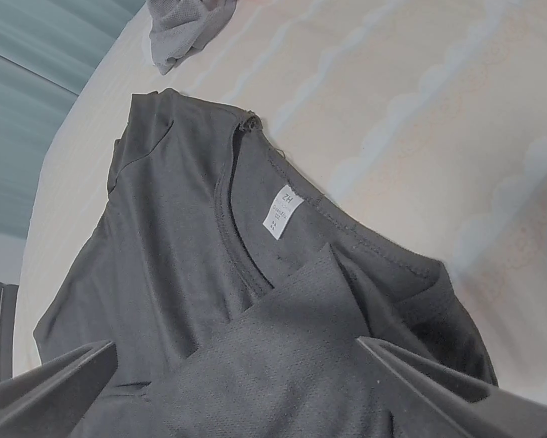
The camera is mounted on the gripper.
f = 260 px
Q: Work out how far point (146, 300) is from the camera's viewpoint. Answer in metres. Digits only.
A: 0.214
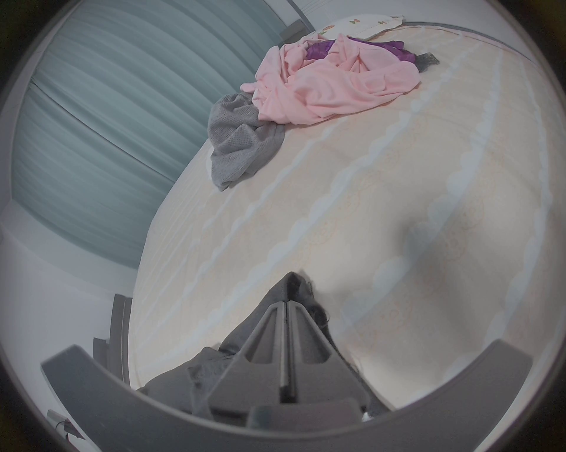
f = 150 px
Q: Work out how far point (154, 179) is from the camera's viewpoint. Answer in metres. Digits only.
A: 1.152
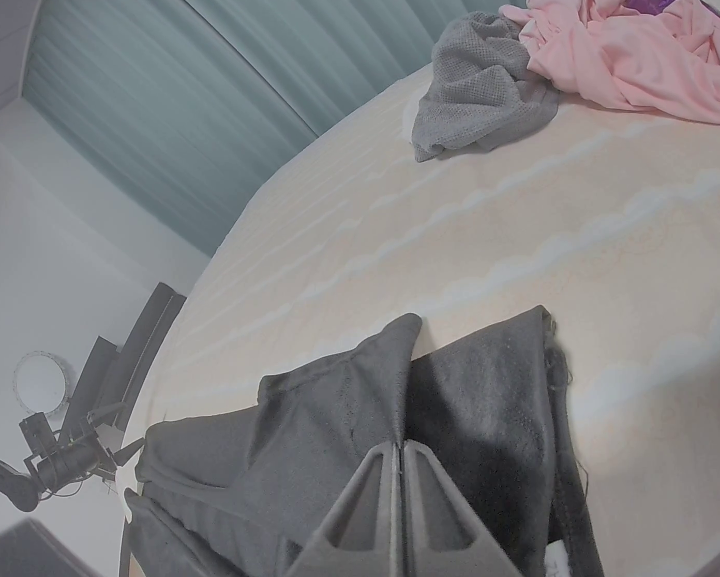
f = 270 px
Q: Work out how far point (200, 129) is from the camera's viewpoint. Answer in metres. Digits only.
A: 1.487
